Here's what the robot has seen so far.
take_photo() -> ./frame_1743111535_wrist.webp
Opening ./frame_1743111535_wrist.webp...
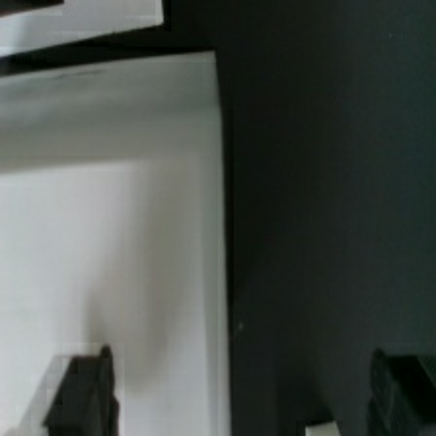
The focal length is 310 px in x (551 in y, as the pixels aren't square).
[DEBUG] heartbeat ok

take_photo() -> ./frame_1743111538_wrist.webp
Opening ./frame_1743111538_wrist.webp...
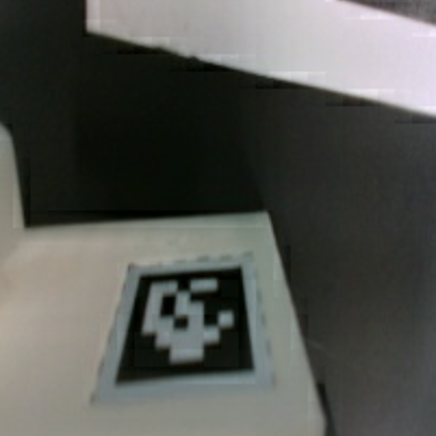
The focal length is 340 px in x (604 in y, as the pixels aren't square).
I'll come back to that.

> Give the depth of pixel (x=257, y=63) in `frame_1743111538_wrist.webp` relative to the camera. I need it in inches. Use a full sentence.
The depth of pixel (x=257, y=63) in `frame_1743111538_wrist.webp` is 3.0 inches.
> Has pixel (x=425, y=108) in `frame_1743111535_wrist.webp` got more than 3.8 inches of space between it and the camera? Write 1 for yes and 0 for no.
1
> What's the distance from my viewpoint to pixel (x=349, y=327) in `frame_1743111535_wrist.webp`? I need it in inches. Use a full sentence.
The depth of pixel (x=349, y=327) in `frame_1743111535_wrist.webp` is 7.9 inches.
